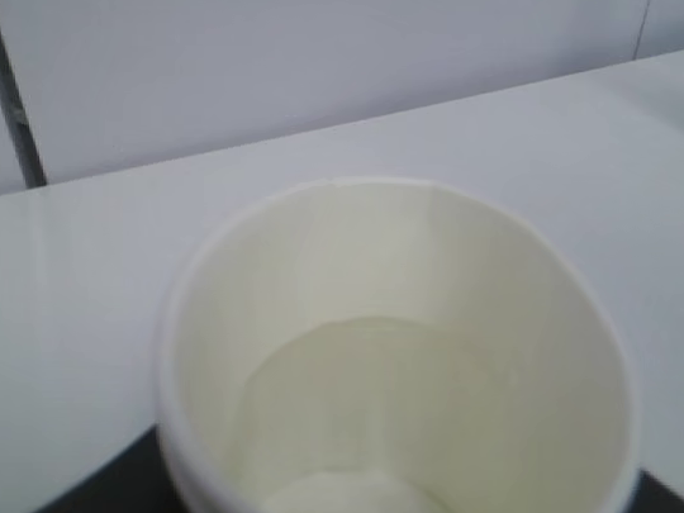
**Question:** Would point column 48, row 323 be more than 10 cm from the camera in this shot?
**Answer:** Yes

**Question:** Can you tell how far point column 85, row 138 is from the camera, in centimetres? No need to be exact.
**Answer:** 29 cm, roughly.

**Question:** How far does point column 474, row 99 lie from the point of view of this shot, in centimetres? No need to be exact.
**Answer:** Roughly 37 cm.

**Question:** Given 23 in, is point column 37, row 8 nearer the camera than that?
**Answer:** Yes

